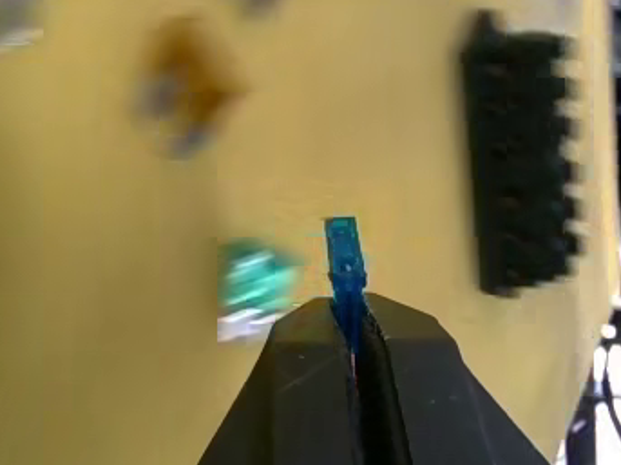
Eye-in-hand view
Checking the surface at (x=422, y=453) against the blue fuse at (x=344, y=254), the one with less depth is the surface at (x=422, y=453).
Measured from the camera, the surface at (x=462, y=415) is 0.069 metres away.
distance from the surface at (x=444, y=149) to the blue fuse at (x=344, y=254) is roughly 0.158 metres
